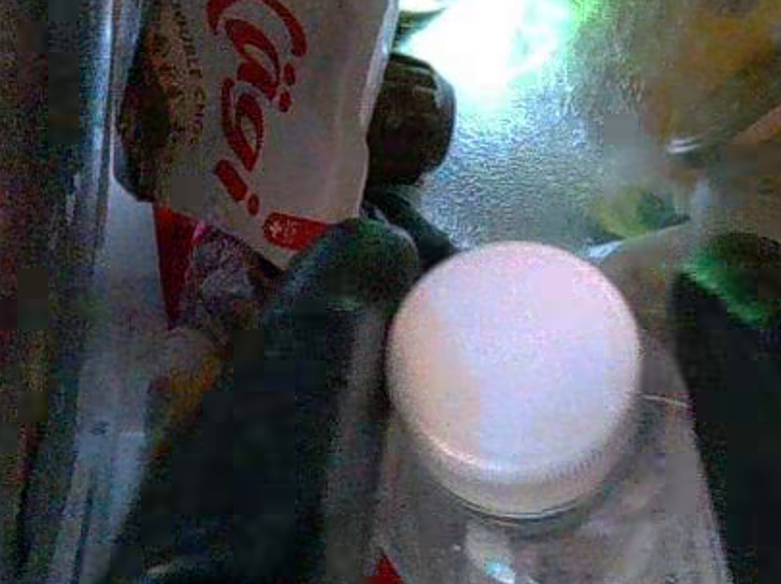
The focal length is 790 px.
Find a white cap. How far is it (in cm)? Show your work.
Pixel: (511, 357)
Edges: (513, 243), (513, 515)
Size in pixels = 515 − 243 = 272 px
Actual size ≈ 3.1 cm
Depth = focal length × actual size / size in pixels = 790 × 3.1 / 272 = 9.0 cm
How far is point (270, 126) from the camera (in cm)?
26.4
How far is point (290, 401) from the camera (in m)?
0.068
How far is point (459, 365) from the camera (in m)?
0.086
